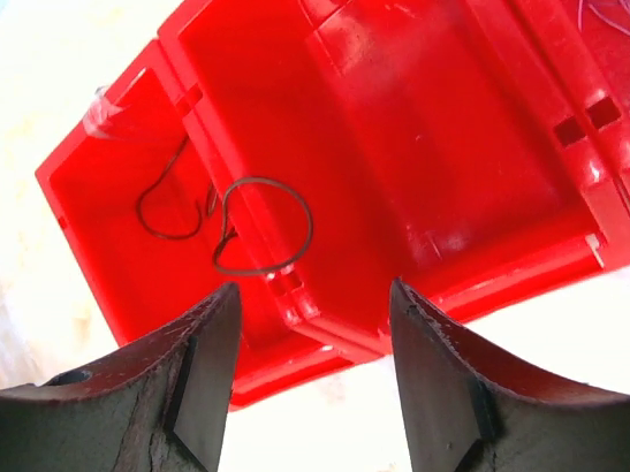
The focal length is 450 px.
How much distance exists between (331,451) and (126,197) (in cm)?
20.8

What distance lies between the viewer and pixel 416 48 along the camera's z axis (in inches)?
8.60

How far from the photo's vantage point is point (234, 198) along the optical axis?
0.191m

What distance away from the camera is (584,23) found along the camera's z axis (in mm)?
180

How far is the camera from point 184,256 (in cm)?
29.3

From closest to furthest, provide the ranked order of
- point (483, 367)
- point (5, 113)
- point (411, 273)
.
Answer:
point (483, 367) → point (411, 273) → point (5, 113)

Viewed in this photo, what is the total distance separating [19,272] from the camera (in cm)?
43.0

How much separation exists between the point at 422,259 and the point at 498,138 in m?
0.071

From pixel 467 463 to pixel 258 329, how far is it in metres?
0.236

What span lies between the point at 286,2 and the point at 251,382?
7.79 inches

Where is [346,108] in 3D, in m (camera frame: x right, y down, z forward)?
(0.017, -0.068, 0.241)

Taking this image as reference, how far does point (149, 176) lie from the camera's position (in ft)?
0.961

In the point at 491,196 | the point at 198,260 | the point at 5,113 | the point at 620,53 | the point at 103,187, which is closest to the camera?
the point at 620,53

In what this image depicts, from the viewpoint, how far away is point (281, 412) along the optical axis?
0.308 meters

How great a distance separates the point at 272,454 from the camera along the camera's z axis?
0.319m

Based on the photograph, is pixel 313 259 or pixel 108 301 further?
pixel 108 301

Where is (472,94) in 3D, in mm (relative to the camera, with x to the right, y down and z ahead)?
(75, -67, 210)

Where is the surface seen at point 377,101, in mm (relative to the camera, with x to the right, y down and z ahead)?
(32, -70, 233)

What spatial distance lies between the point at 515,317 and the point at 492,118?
99mm

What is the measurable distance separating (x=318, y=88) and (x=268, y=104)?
35mm

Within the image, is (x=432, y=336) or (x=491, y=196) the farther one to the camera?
(x=491, y=196)

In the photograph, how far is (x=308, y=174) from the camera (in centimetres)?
22.4

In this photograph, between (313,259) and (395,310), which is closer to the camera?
(395,310)
